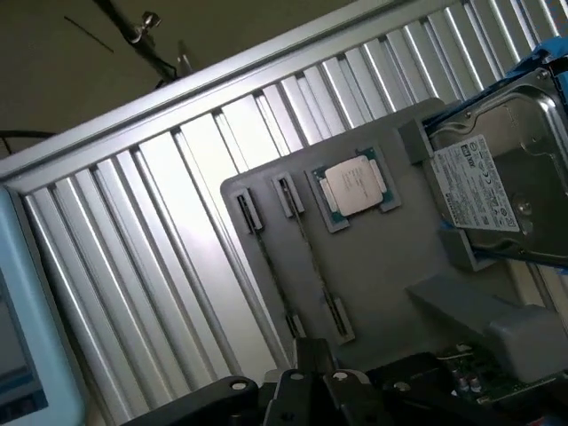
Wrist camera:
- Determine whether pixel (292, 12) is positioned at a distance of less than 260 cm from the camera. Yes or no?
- Yes
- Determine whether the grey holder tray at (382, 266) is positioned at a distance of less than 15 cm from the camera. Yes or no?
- No
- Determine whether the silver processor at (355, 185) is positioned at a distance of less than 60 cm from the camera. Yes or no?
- Yes
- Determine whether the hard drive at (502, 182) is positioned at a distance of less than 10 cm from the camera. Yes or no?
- No
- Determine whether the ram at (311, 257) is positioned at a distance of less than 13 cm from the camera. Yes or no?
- No
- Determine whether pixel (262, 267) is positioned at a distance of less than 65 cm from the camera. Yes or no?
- Yes
